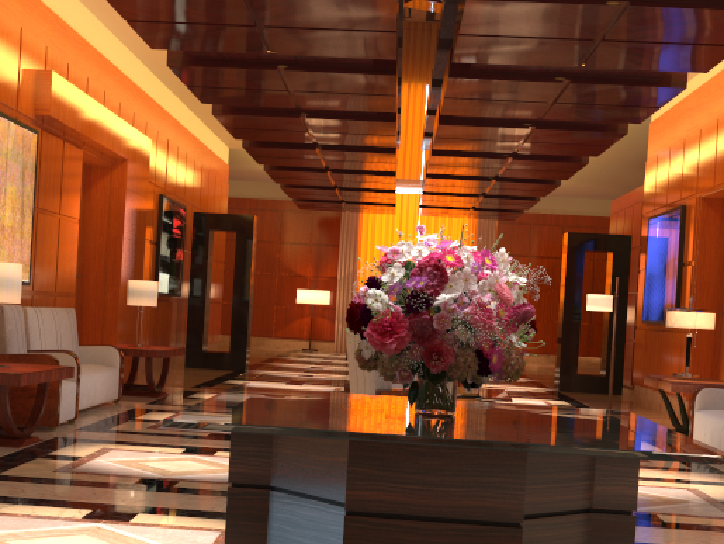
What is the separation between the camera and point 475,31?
9741mm

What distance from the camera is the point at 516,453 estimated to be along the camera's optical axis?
362cm

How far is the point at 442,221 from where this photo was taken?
3121 cm

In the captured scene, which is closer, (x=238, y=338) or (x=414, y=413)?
(x=414, y=413)

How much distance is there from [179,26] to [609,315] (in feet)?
37.0

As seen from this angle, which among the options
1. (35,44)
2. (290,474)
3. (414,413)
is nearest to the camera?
(290,474)

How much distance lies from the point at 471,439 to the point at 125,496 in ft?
11.9

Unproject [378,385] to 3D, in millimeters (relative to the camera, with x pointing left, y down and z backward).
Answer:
(-109, 749, -8176)

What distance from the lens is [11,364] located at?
9.01 metres

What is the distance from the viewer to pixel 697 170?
14907mm

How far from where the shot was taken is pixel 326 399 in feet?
15.2

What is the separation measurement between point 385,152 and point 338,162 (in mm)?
1489

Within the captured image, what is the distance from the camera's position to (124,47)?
15375mm

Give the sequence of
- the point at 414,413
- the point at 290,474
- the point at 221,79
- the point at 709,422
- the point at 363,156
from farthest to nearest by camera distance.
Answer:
the point at 363,156, the point at 221,79, the point at 709,422, the point at 414,413, the point at 290,474

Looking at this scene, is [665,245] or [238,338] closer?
[665,245]

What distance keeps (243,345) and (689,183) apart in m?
7.67

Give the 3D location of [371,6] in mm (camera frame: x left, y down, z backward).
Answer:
(-66, -1914, -9089)

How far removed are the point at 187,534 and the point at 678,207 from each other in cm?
1106

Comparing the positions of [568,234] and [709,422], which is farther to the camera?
[568,234]

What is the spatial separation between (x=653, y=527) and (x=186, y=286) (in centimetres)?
1450

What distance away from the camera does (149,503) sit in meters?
6.48

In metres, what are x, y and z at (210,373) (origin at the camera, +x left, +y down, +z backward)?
(2.30, 1.53, -18.69)

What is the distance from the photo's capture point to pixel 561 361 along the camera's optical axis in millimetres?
19611
